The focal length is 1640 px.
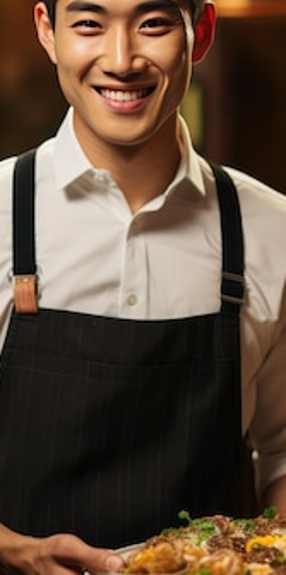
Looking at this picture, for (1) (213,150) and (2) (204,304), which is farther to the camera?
(1) (213,150)

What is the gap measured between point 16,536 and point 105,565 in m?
0.17

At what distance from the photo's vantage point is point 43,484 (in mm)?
2319

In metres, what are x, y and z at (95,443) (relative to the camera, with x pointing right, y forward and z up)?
(-0.07, 2.32, -0.22)

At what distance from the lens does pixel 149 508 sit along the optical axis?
2.33 m

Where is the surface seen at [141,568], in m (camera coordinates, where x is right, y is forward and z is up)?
(0.00, 2.00, -0.34)

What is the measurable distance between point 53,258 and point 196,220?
0.75ft

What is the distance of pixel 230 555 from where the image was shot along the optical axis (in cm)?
205

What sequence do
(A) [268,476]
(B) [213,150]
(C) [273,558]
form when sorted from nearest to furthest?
(C) [273,558] → (A) [268,476] → (B) [213,150]

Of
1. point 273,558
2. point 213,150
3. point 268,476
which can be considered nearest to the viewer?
point 273,558

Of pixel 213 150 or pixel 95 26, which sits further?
pixel 213 150

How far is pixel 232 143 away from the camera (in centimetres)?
941

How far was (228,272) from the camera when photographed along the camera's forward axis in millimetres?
2409

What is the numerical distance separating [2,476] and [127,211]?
42cm

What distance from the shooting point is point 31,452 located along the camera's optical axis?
2324 mm

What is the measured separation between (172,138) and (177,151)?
0.11 ft

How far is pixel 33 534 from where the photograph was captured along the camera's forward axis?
231 cm

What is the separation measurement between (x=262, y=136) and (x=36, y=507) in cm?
727

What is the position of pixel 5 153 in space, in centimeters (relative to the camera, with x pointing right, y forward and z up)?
(-88, 1053, 86)

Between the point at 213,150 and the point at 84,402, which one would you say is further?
the point at 213,150

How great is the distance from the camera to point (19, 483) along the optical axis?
233 cm

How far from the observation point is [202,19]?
7.88ft

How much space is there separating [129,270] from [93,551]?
503 millimetres
